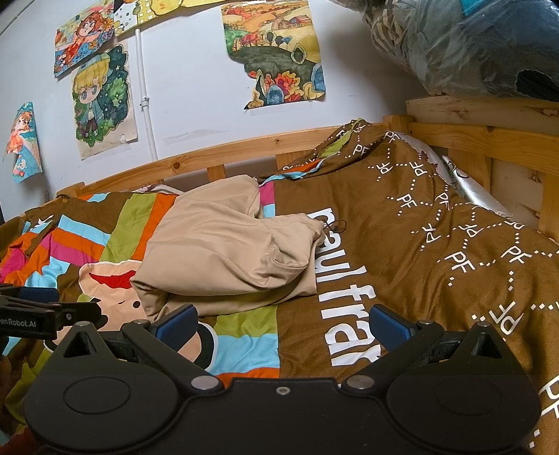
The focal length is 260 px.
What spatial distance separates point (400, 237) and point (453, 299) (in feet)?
0.485

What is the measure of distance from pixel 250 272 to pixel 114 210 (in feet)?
1.513

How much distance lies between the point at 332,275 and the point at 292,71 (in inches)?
23.21

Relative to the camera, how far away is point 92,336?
63 millimetres

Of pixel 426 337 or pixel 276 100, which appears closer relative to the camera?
pixel 426 337

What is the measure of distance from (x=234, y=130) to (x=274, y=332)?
0.592 metres

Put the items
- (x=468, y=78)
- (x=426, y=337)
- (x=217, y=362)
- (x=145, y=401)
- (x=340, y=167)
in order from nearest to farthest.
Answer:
(x=145, y=401) < (x=426, y=337) < (x=217, y=362) < (x=468, y=78) < (x=340, y=167)

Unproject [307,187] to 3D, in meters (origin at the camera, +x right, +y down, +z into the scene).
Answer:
(0.060, -0.085, 0.564)

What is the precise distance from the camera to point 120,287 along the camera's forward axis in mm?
419

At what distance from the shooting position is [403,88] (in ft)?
2.170

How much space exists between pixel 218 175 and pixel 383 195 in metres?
0.433

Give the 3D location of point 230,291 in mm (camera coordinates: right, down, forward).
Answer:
(-58, 75, 307)

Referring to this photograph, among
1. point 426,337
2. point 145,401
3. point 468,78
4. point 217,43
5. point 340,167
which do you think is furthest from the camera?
point 217,43

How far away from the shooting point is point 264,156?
0.672 metres

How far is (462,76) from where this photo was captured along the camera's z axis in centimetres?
30.7

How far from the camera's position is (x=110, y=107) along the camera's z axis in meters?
0.661

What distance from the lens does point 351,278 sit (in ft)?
1.115

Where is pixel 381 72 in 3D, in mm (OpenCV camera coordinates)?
(296, -464, 648)

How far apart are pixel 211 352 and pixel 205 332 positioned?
0.122 ft

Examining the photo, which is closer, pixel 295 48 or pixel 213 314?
pixel 213 314

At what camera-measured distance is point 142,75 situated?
0.639 metres

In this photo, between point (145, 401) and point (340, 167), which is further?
point (340, 167)

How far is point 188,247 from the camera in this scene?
0.341 m
